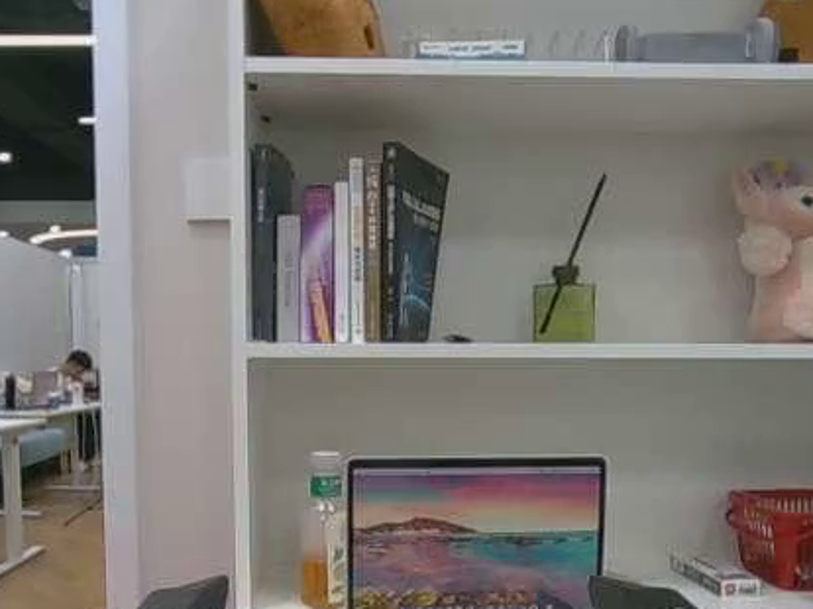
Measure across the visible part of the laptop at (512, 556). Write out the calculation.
Real size ≈ 29.5 cm
Endpoints: (348, 556), (601, 556)
Apparent size = 601 − 348 = 253 px
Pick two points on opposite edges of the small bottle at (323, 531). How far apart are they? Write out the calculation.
Real size ≈ 20.1 cm
Endpoints: (323, 452), (323, 608)
Apparent size = 608 − 452 = 156 px
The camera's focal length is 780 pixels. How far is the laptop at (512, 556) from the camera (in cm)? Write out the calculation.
Depth = focal length × real size ÷ apparent size = 780 × 29.5 ÷ 253 = 90.9 cm
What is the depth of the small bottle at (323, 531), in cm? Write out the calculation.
Depth = focal length × real size ÷ apparent size = 780 × 20.1 ÷ 156 = 100.5 cm
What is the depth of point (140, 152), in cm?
118.4
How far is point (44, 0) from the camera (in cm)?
577.1
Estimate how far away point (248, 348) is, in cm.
96.5
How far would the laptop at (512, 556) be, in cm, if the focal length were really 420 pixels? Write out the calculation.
Depth = focal length × real size ÷ apparent size = 420 × 29.5 ÷ 253 = 49.0 cm
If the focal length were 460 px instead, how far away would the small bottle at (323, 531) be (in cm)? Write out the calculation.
Depth = focal length × real size ÷ apparent size = 460 × 20.1 ÷ 156 = 59.3 cm
